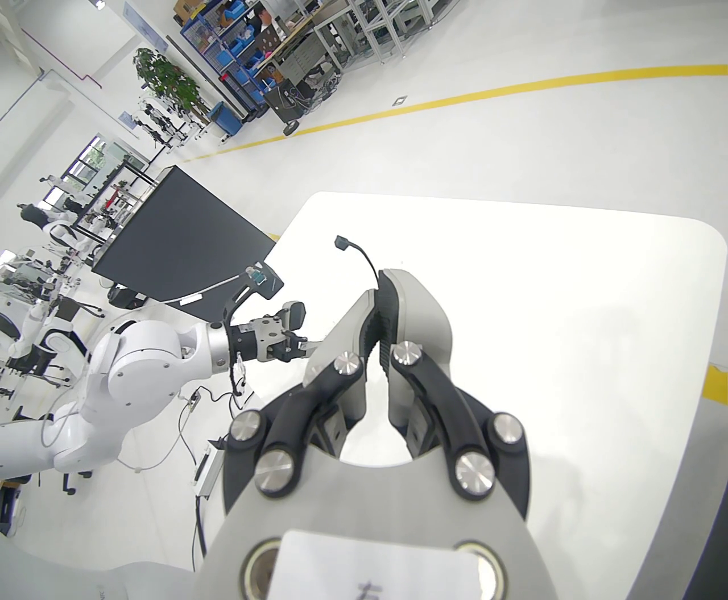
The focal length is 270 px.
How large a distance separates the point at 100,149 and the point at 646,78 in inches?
330.20

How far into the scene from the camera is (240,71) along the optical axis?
483.5 centimetres

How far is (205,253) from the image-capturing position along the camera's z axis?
180.1 cm

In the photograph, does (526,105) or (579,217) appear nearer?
(579,217)

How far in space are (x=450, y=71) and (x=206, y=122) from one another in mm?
5901

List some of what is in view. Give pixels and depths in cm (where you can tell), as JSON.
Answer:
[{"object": "white table", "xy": [569, 341], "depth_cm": 36.3}, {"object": "thin black zip tie", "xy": [367, 257]}]

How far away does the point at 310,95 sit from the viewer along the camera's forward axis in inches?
173.68

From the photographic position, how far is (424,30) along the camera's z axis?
339.9 cm

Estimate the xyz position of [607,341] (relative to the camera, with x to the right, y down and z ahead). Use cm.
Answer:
(31.0, 7.5, 33.9)

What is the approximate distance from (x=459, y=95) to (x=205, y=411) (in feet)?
10.34

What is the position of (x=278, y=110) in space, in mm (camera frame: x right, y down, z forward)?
(-1475, -2832, 4277)

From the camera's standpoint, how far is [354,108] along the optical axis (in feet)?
10.64

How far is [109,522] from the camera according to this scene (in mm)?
1776

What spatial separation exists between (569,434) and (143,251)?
80.91 inches

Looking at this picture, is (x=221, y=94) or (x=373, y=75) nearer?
(x=373, y=75)

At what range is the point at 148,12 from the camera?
12.541ft

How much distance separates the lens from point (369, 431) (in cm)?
44.4

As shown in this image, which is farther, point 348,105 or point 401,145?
point 348,105
